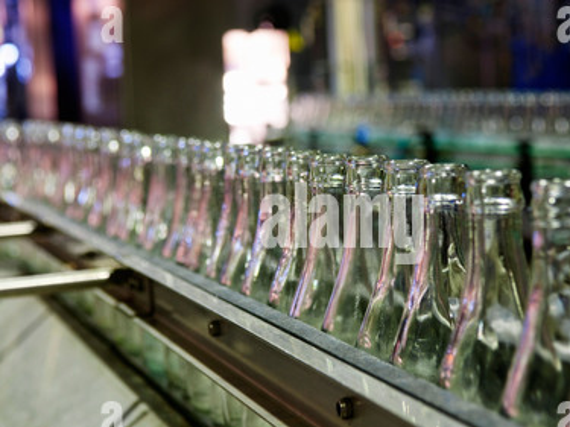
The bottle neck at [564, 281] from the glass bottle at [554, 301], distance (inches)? 0.4 inches
